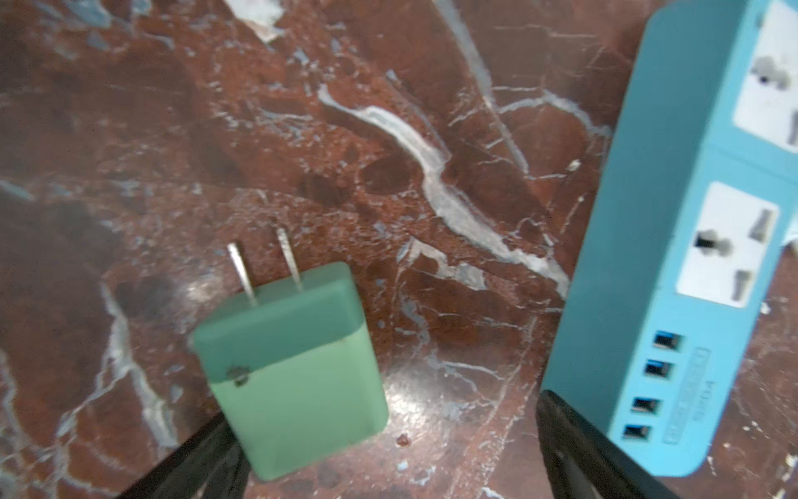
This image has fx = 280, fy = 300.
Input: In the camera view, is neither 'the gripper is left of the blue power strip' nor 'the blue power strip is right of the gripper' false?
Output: Yes.
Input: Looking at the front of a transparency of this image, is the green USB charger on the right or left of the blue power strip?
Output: Left.
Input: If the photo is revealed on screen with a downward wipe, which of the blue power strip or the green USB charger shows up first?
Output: The blue power strip.
